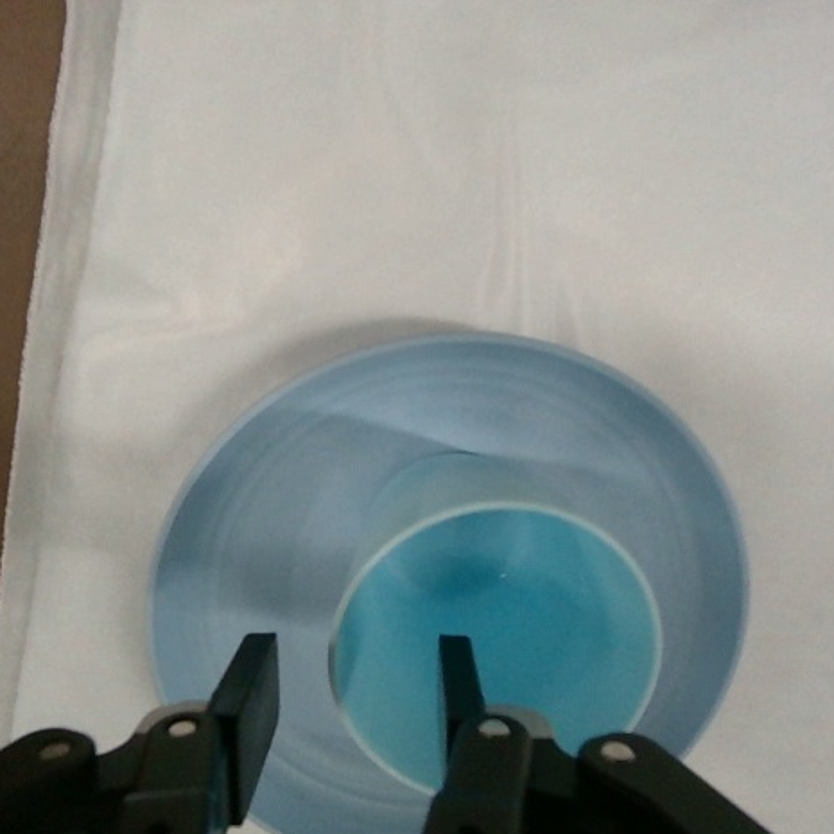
> in the cam frame, jaws up or down toward the cup at pixel 470,551
(A) up (B) down
(A) up
